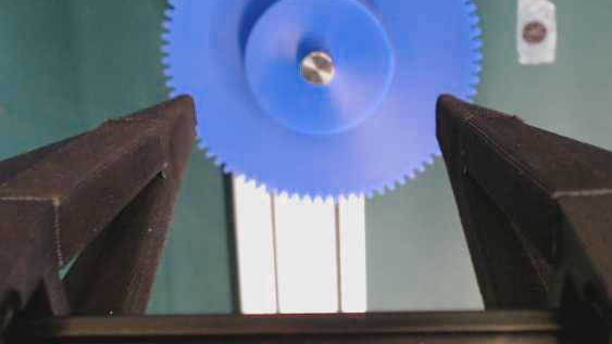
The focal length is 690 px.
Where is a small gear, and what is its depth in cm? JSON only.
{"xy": [322, 21], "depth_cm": 26.0}
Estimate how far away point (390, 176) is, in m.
0.283
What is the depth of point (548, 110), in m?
0.347
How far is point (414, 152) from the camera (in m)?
0.280
